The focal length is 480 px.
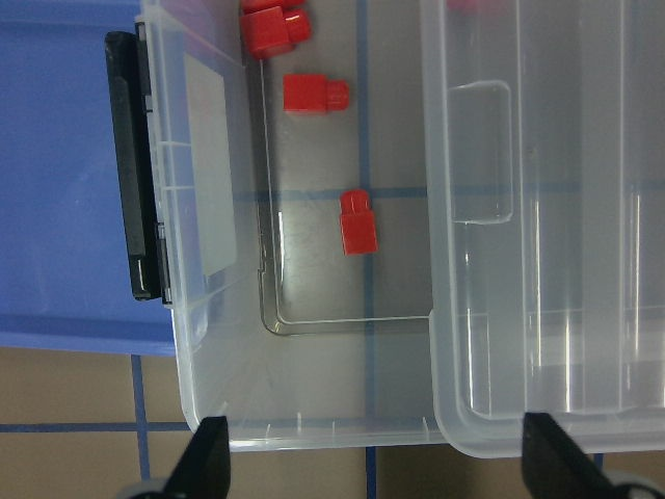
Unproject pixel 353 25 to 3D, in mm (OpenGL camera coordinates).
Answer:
(15, 206, -443)

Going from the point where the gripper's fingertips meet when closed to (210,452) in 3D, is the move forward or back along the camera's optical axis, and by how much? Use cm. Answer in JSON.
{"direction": "back", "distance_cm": 3.4}

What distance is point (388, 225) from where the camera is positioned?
471mm

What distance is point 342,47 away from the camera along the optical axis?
17.57 inches

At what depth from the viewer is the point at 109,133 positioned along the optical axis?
1.536ft

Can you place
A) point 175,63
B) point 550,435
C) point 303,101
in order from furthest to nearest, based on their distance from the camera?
point 303,101 → point 175,63 → point 550,435

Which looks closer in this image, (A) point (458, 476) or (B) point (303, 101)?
(B) point (303, 101)

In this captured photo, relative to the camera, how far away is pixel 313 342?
0.49 m

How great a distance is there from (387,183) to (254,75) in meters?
0.16

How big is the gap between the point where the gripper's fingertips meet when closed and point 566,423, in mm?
269

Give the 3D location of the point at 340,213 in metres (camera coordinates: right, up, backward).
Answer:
(0.003, 0.034, -0.470)

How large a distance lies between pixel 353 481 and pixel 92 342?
30.6 centimetres

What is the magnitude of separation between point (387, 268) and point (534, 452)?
0.34 meters

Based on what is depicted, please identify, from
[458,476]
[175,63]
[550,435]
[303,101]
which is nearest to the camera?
[550,435]

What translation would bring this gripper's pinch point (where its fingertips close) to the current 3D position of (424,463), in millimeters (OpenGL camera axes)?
(81, -169, -348)

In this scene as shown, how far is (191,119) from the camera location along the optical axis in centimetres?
33.0

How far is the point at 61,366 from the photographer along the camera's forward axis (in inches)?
19.90

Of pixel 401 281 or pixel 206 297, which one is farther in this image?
pixel 401 281

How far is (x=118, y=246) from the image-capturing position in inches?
19.02

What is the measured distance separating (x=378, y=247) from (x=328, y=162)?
9.6 cm

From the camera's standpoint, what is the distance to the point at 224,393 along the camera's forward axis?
1.241 ft

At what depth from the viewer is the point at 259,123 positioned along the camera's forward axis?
46.0 centimetres

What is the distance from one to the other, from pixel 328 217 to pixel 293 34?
0.17 m

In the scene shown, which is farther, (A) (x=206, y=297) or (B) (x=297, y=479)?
(B) (x=297, y=479)

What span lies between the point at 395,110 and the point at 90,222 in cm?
32.0

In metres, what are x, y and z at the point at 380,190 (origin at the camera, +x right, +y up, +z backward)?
(0.043, 0.056, -0.467)

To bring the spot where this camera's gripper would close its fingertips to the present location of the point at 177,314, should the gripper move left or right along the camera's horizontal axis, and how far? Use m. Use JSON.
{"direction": "left", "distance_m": 0.118}
